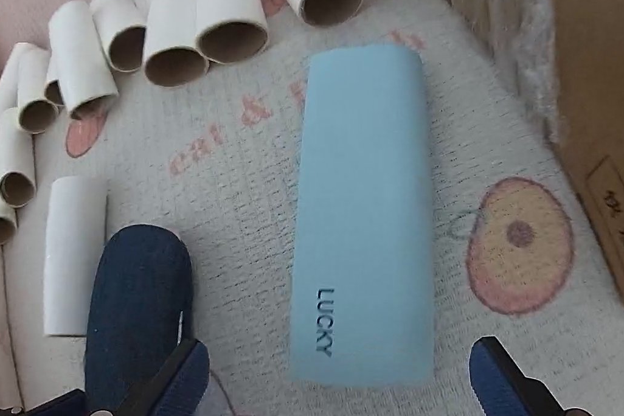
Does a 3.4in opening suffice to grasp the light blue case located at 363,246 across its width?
Yes
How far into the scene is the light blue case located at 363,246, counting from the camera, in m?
Its depth is about 0.147m.
